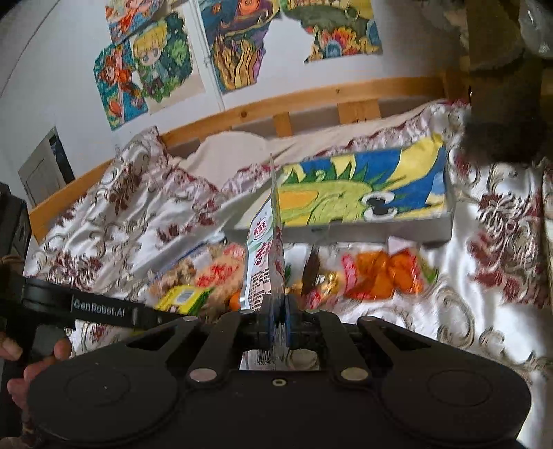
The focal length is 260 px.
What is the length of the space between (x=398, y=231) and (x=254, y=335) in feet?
0.787

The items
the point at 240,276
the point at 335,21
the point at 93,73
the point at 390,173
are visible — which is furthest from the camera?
the point at 93,73

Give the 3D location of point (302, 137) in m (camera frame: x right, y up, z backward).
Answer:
(0.060, 0.270, -0.652)

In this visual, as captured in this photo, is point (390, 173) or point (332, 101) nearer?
point (390, 173)

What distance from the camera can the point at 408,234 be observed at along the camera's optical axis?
0.891ft

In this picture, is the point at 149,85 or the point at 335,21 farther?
the point at 149,85

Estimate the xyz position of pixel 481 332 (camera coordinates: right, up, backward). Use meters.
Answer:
(0.188, -0.087, -0.174)

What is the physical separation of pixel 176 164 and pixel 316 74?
0.506 metres

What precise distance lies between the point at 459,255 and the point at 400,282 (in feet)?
0.263

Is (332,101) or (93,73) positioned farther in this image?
(93,73)

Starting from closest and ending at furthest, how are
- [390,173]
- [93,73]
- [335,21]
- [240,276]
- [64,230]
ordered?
[240,276] → [390,173] → [64,230] → [335,21] → [93,73]

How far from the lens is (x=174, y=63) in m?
0.694

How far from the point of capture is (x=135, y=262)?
16.51 inches

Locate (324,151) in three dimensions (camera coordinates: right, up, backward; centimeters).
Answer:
(10.7, 20.9, -58.8)

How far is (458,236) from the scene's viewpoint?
0.257 m

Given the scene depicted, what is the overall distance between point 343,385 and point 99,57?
1296 mm

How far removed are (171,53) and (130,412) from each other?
0.998 m

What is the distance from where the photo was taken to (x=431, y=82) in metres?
0.530

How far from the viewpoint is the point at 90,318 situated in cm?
12.3

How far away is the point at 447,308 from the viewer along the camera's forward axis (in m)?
0.208

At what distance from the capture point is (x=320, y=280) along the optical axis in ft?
0.902

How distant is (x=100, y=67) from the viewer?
2.360ft

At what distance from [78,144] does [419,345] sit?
58.95 inches
